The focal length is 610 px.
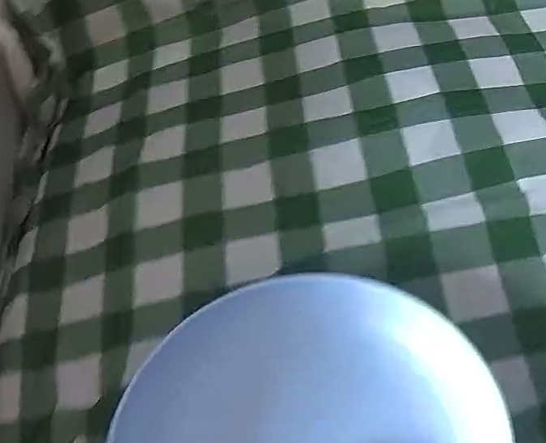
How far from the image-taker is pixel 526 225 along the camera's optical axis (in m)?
0.33

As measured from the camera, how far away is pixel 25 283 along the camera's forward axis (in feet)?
1.30

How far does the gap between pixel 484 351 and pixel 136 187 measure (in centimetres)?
26.0

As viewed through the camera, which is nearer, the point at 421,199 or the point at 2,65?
the point at 421,199

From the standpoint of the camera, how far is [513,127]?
1.207 feet

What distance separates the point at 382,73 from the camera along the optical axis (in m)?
0.43

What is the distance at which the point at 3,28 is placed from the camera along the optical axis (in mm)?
421

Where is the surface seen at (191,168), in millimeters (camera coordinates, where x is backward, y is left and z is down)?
(-418, 57, -38)

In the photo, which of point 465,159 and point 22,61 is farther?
point 22,61

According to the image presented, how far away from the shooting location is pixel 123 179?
43.0 centimetres

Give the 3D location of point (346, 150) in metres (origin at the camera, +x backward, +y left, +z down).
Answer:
(-0.391, -0.047, -0.047)

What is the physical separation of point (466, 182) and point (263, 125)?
15.0 cm

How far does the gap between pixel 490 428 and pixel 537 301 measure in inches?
3.38

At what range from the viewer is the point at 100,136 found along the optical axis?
0.47 meters

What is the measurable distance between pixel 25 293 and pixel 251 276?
0.17m

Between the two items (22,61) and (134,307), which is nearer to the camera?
(134,307)

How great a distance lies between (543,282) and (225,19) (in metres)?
0.35

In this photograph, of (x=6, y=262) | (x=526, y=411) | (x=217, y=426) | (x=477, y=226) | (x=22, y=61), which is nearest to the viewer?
(x=526, y=411)

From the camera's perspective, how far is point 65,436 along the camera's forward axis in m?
0.32

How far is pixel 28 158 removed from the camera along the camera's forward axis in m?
0.47

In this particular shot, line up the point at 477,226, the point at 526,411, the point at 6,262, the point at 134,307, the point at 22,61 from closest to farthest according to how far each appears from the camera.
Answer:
the point at 526,411 → the point at 477,226 → the point at 134,307 → the point at 6,262 → the point at 22,61

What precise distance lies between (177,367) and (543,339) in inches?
7.54

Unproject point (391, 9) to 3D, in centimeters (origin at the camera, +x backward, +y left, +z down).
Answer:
(-46.7, -9.1, -17.7)
